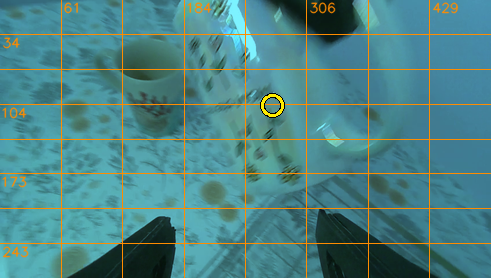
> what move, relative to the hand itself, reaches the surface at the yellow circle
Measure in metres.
Right 0.010 metres; up 0.035 metres; forward 0.048 metres
